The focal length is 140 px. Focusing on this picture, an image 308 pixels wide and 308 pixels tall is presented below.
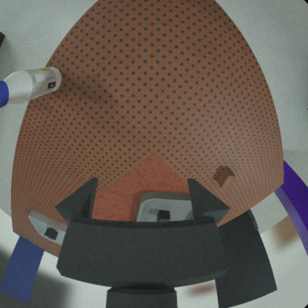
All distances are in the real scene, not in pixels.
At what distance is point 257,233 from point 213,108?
1.834 metres

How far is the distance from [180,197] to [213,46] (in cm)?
29.6

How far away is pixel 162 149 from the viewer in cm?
24.2

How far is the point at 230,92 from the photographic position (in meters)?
0.187

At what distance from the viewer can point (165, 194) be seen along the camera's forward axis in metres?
0.298

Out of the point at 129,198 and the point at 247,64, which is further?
the point at 129,198

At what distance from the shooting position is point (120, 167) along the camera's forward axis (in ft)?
0.853

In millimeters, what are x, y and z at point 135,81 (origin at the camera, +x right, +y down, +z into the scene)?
(-24, -103, 178)

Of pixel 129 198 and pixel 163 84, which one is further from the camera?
pixel 129 198

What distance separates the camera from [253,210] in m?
1.796

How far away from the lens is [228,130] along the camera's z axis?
0.739ft

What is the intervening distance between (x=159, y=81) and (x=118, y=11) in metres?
0.126

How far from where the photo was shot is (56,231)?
0.456 meters

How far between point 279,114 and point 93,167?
1534 mm

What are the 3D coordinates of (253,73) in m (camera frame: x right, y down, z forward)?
(0.171, -0.134, 0.166)

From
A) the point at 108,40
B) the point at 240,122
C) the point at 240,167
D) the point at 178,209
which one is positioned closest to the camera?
the point at 108,40

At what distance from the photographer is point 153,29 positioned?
13.5cm
